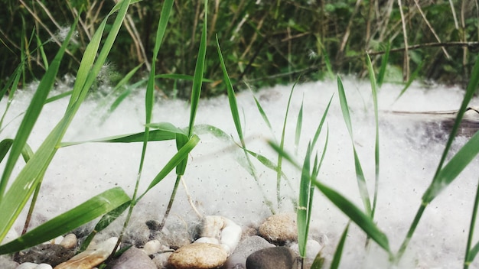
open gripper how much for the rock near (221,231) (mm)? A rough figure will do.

31 millimetres.

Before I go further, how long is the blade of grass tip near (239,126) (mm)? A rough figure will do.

189 millimetres.

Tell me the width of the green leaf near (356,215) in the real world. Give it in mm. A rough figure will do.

10 millimetres.

